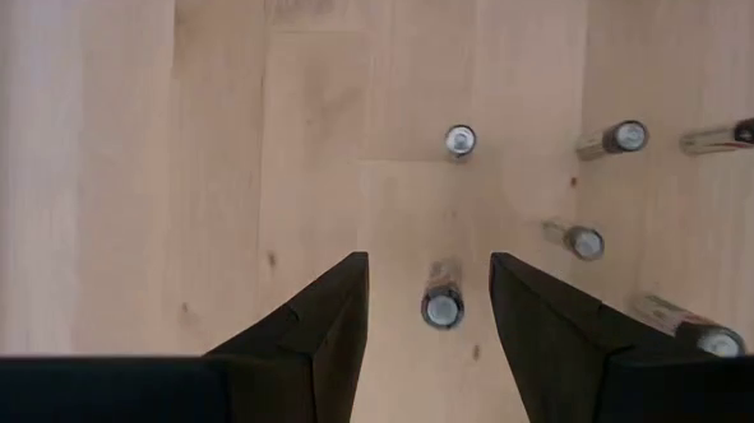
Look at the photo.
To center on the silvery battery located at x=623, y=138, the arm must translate right.
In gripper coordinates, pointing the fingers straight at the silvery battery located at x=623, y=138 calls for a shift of 6.1 centimetres to the right and 2.8 centimetres up.
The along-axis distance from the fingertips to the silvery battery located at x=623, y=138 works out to 3.5 centimetres.
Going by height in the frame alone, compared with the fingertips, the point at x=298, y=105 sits higher.
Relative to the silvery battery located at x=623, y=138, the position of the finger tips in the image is lower.
